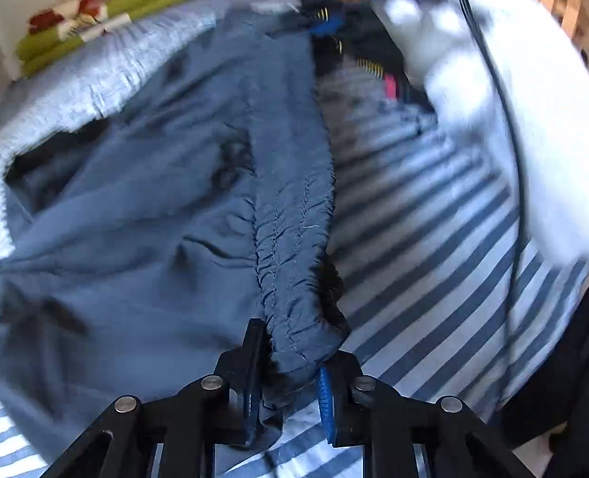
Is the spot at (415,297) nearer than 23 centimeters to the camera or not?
yes
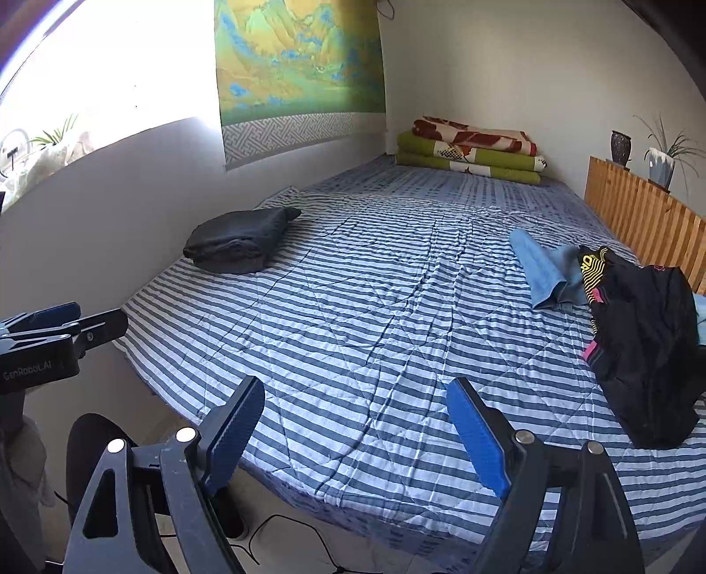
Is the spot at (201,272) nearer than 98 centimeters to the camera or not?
yes
